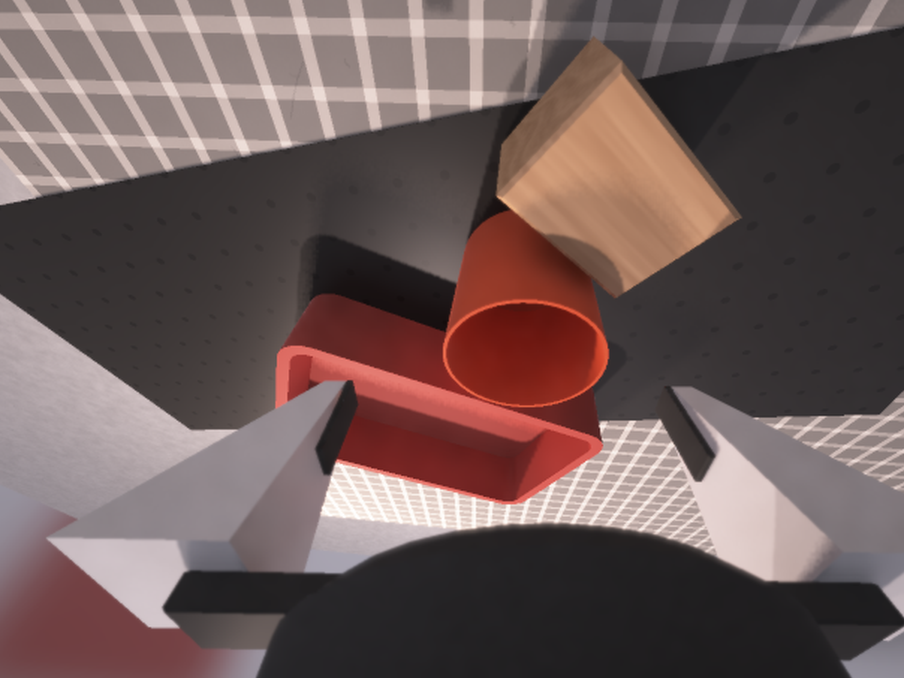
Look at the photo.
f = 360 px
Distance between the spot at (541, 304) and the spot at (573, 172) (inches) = 3.8
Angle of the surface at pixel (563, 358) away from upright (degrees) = 0
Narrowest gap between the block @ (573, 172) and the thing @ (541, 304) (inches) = 0.2
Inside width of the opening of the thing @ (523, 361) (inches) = 2.3
